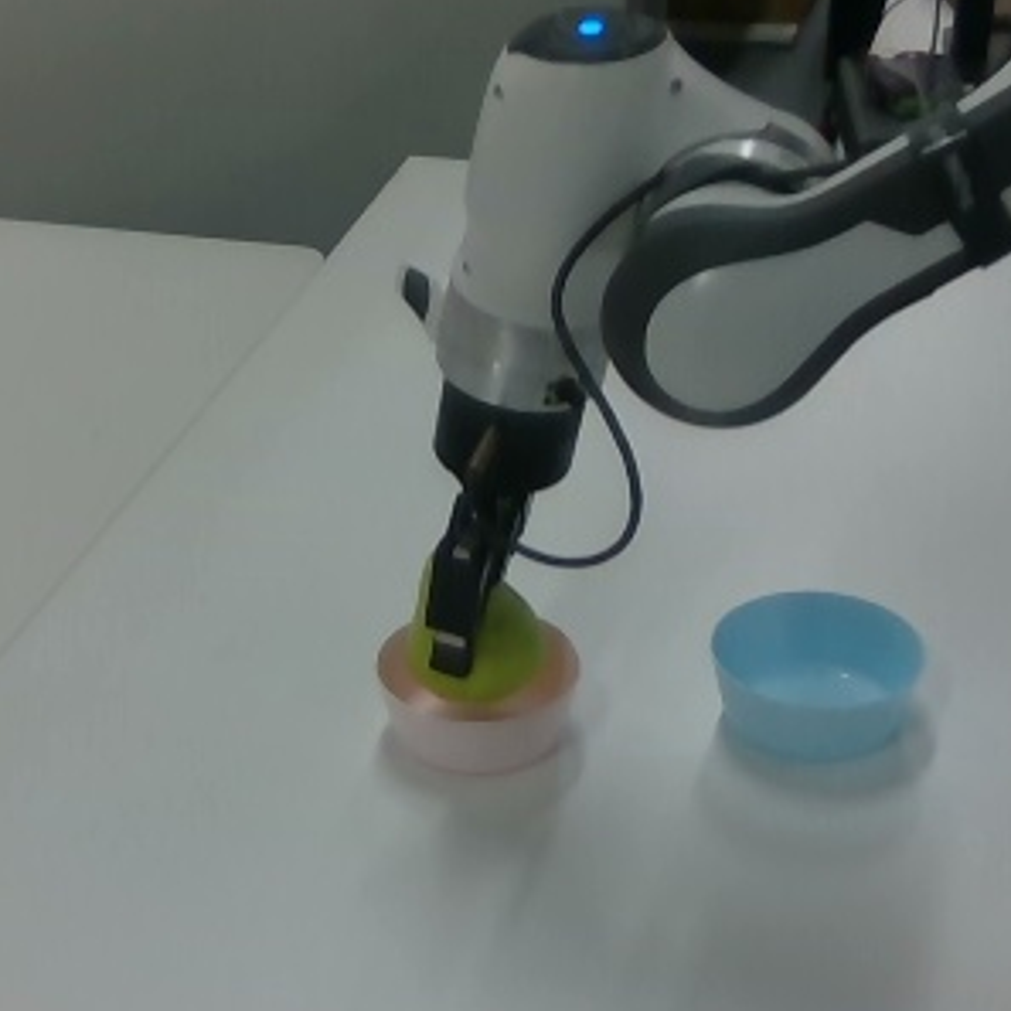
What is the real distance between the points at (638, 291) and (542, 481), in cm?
18.2
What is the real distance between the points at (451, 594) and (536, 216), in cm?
20.5
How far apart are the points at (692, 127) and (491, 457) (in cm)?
19.0
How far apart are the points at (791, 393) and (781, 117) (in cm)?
14.6
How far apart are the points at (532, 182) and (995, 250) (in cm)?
20.8
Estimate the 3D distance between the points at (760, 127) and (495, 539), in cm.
25.1
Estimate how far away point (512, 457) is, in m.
1.044
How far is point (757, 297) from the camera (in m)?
0.866
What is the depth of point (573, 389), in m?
1.007
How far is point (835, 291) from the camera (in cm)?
86.4
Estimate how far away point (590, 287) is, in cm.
98.4
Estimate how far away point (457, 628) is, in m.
1.088
